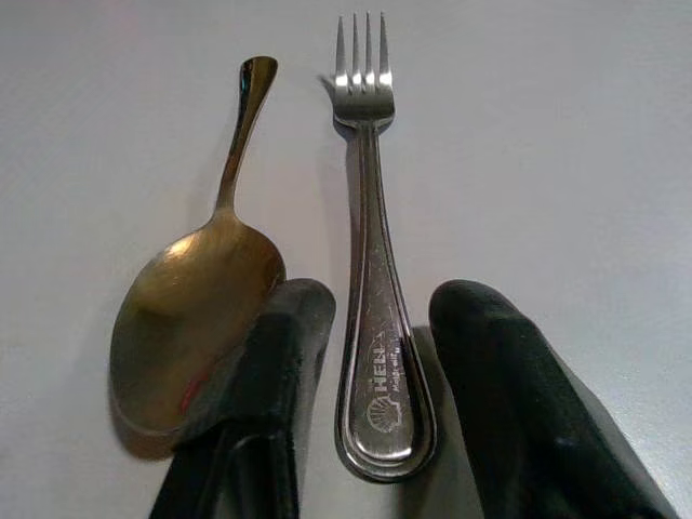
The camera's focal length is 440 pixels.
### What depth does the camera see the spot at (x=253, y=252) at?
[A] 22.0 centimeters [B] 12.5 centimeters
[B] 12.5 centimeters

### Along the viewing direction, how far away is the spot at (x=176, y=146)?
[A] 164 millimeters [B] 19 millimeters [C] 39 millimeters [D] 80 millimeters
[A] 164 millimeters

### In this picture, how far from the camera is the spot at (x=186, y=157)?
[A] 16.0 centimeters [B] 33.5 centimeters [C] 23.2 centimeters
[A] 16.0 centimeters

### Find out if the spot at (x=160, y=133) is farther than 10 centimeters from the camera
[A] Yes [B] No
[A] Yes

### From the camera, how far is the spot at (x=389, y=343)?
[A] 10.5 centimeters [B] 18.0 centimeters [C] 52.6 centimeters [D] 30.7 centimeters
[A] 10.5 centimeters

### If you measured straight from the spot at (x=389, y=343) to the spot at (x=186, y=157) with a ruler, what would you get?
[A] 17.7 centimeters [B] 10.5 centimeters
[B] 10.5 centimeters

